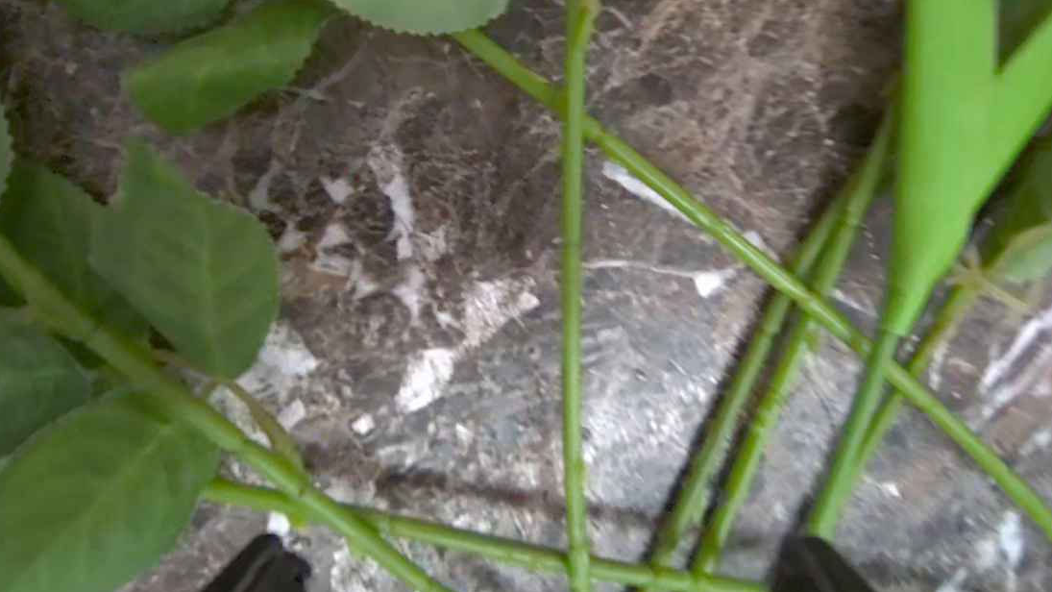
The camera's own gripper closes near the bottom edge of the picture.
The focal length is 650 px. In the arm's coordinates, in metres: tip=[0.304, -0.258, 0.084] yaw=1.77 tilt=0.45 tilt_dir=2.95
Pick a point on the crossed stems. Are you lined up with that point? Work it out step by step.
Crossed stems: at (574, 228)
Spot straight below the gripper: (487, 393)
Error right in the image ≈ 0.018 m
Error up in the image ≈ 0.042 m
Image right, in the arm's axes = (cos(yaw), sin(yaw)) = (cos(1.77), sin(1.77)) = (-0.198, 0.980)
Image up, in the arm's axes = (-sin(yaw), cos(yaw)) = (-0.980, -0.198)
Move = error right * image right + error up * image up = 0.018 * (-0.198, 0.980) + 0.042 * (-0.980, -0.198) = (-0.045, 0.009) m
Target = tip + move = (0.304, -0.258) + (-0.045, 0.009) = (0.259, -0.249) m
Length of the move = sqrt((-0.045)^2 + 0.009^2) = 0.046 m
Lined up (within 0.02 m)? 0.046 >= 0.02, so no
